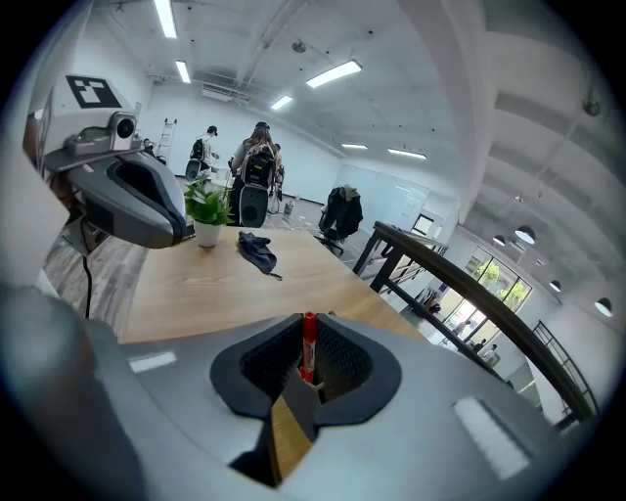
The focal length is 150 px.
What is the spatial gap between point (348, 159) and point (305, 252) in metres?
6.014

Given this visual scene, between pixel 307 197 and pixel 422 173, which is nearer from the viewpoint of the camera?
pixel 422 173

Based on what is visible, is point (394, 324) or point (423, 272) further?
point (423, 272)

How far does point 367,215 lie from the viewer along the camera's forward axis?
4.818 metres

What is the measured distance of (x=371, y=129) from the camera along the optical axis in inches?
149.73

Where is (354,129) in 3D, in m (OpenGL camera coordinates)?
(1.445, 3.982, -4.188)

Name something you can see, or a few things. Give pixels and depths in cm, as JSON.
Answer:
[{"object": "red pen", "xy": [307, 345], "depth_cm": 9.8}]

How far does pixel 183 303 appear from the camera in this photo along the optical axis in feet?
0.858

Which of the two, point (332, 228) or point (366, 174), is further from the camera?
point (366, 174)

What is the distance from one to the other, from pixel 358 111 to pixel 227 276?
4.917 m

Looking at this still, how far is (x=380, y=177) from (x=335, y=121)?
2.524 m

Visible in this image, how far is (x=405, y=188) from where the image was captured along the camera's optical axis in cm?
392.5

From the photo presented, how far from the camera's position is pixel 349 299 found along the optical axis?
0.494m

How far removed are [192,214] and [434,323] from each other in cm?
102.8

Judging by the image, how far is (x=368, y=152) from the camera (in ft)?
15.477

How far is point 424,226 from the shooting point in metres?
3.837

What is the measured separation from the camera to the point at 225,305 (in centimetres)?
31.2

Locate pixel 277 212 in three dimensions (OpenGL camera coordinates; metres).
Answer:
(-0.932, 0.870, -3.794)
